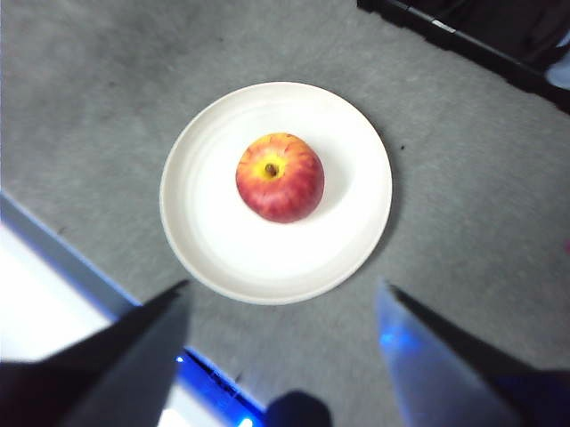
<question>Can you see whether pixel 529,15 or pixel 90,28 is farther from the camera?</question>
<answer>Pixel 90,28.</answer>
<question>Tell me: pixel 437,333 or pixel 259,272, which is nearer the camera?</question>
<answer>Pixel 437,333.</answer>
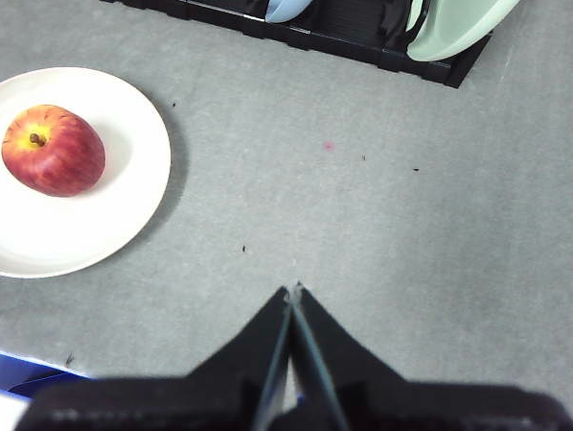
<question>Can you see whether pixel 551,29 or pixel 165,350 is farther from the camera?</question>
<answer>Pixel 551,29.</answer>
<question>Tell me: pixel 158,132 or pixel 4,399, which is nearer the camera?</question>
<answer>Pixel 4,399.</answer>
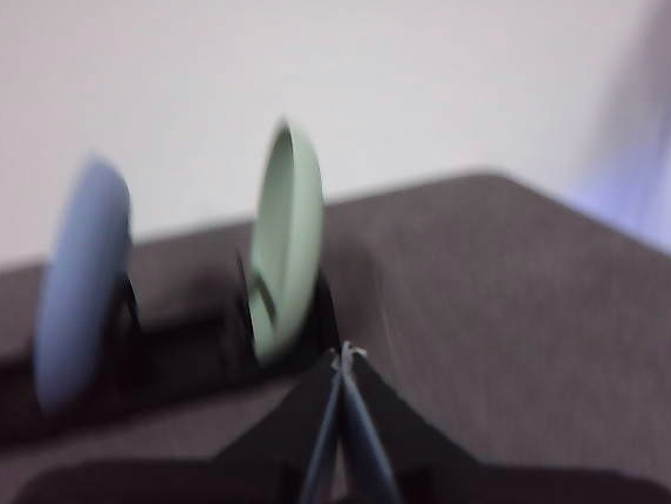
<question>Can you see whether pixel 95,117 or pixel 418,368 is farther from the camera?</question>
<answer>Pixel 95,117.</answer>
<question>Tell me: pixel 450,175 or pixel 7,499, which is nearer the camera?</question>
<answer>Pixel 7,499.</answer>
